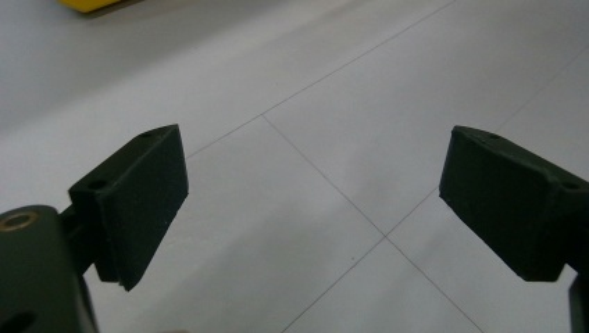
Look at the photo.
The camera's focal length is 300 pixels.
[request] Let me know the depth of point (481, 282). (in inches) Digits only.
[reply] 4.9
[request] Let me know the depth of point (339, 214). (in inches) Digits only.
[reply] 5.5
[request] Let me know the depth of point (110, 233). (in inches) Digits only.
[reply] 2.6
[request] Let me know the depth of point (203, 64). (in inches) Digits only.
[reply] 7.7
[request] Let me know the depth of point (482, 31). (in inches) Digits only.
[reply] 8.6
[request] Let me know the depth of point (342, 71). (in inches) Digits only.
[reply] 7.6
